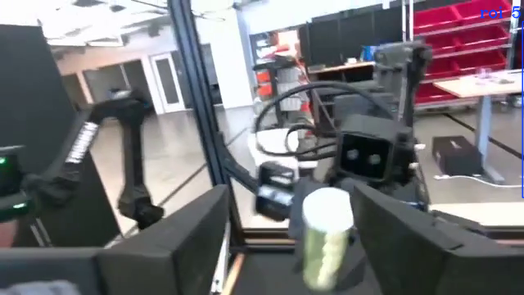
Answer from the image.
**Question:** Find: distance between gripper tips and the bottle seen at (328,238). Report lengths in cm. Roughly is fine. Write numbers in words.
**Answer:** five centimetres

